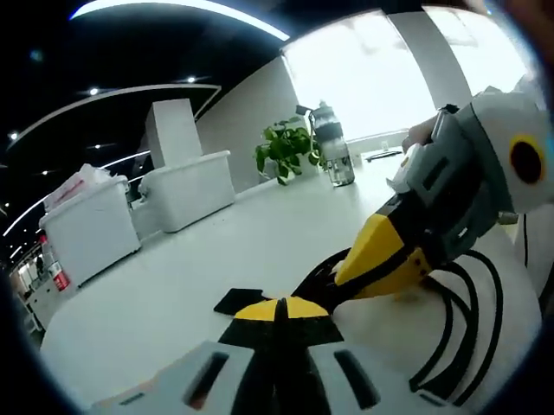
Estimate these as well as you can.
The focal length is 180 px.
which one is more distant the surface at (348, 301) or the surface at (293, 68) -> surface at (293, 68)
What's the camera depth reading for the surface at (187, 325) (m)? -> 0.13
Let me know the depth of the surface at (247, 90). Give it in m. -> 2.67
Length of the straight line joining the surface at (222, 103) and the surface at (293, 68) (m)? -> 1.73
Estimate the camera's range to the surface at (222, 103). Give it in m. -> 3.11
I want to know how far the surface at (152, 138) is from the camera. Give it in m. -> 2.26
